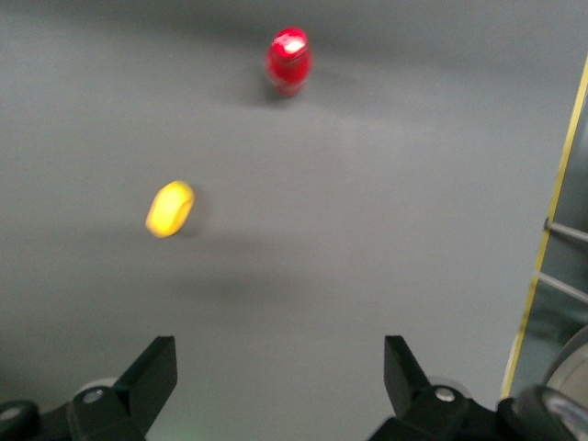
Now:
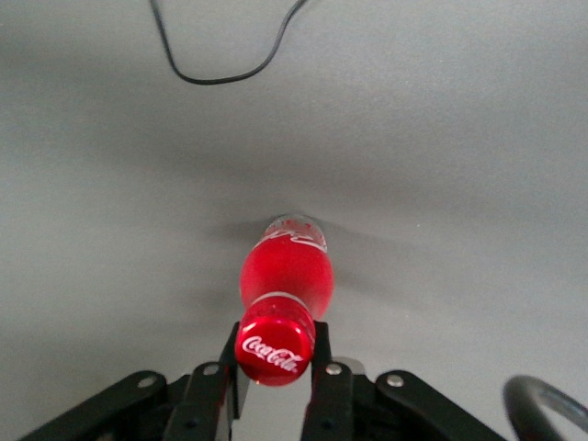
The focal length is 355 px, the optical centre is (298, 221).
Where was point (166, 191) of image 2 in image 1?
[205, 48]
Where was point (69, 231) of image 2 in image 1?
[146, 74]
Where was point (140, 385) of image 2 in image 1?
on the gripper
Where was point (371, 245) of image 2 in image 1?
[326, 79]
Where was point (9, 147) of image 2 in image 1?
[108, 21]
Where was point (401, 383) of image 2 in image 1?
on the gripper
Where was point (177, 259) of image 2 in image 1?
[213, 90]
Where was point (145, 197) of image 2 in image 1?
[193, 52]
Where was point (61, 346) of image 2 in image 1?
[142, 150]
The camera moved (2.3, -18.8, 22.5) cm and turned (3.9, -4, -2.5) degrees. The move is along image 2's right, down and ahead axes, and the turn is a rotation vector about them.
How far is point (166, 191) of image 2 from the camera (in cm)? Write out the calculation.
In image 1: (205, 48)
Lens distortion: small
Corrected for the turn = (205, 48) rotated by (-3.9, 4, 2.5) degrees = (240, 76)
Parallax in y = 76 - 191 = -115 px
Pixels from centre = 76 - 221 = -145 px
Depth = (focal length * move down - pixels from centre * move ahead) / parallax = (355 * (-18.8) - (-145) * 22.5) / (-115) = (-6674 - (-3262.5)) / (-115) = -3411.5 / (-115) = 29.7 cm
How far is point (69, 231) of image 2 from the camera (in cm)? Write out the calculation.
In image 1: (146, 74)
Lens distortion: small
Corrected for the turn = (146, 74) rotated by (-3.9, 4, 2.5) degrees = (184, 99)
Parallax in y = 99 - 231 = -132 px
Pixels from centre = 99 - 221 = -122 px
Depth = (focal length * move down - pixels from centre * move ahead) / parallax = (355 * (-18.8) - (-122) * 22.5) / (-132) = (-6674 - (-2745)) / (-132) = -3929 / (-132) = 29.8 cm
